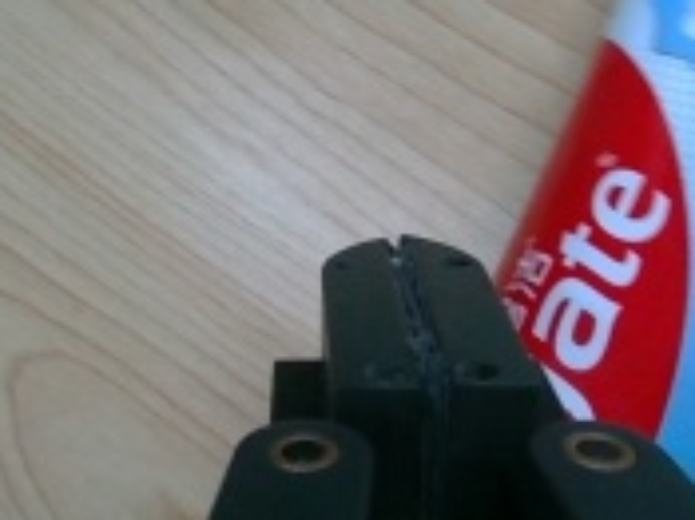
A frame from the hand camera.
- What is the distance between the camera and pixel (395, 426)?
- 8 cm, roughly.
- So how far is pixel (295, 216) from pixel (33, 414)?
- ~6 cm
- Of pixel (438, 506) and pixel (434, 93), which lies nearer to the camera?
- That's pixel (438, 506).
